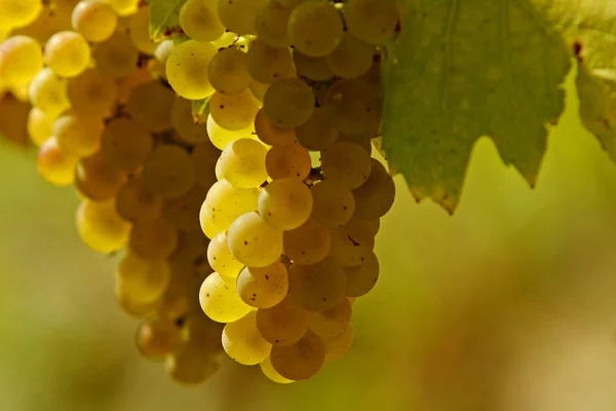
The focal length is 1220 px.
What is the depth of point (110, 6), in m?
0.380
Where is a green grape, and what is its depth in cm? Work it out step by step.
Position in the image: (190, 69)
Edge pixels: (190, 99), (191, 40)
Span in pixels = √((191 - 190)² + (99 - 40)²) = 59 px
Real span ≈ 1.6 cm
Distance = focal length × real span / span in pixels = 1220 × 1.6 / 59 = 33.1 cm
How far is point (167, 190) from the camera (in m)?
0.381
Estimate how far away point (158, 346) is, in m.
0.434
